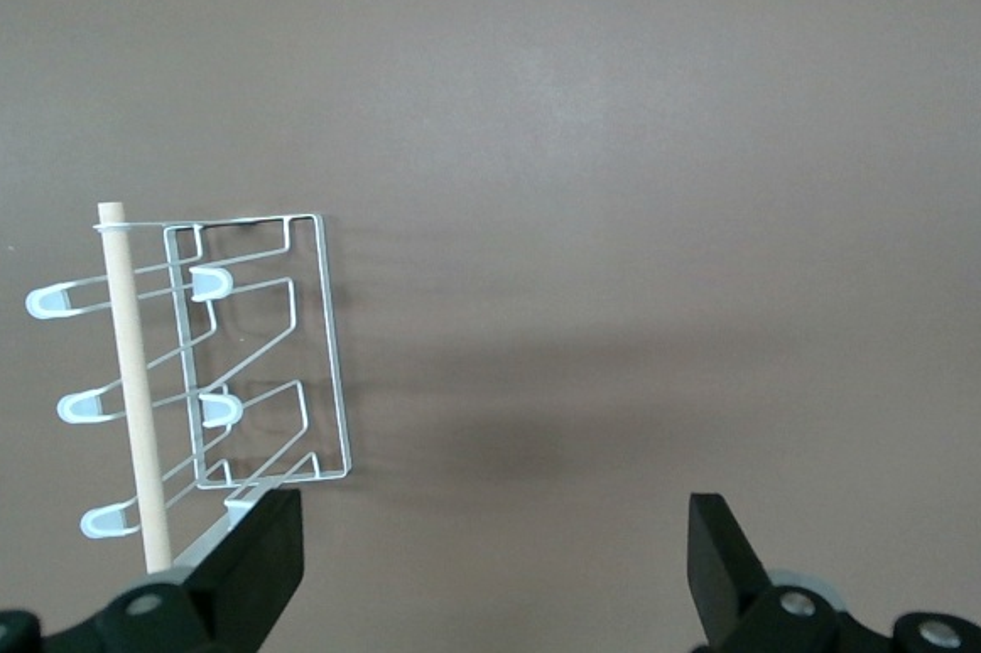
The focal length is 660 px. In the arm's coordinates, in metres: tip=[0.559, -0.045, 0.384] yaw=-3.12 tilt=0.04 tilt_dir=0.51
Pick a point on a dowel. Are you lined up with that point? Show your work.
Dowel: pixel (117, 240)
Where the gripper would land: (544, 280)
Error right in the picture ≈ -0.248 m
Error up in the picture ≈ 0.051 m
Picture right, in the arm's axes = (cos(yaw), sin(yaw)) = (cos(-3.12), sin(-3.12)) = (-1.000, -0.022)
Picture up, in the arm's axes = (-sin(yaw), cos(yaw)) = (0.022, -1.000)
Move = error right * picture right + error up * picture up = -0.248 * (-1.000, -0.022) + 0.051 * (0.022, -1.000) = (0.249, -0.046) m
Goal = tip + move = (0.559, -0.045) + (0.249, -0.046) = (0.808, -0.091) m
Length of the move = sqrt(0.249^2 + (-0.046)^2) = 0.253 m
Lined up (within 0.02 m)? 0.253 >= 0.02, so no
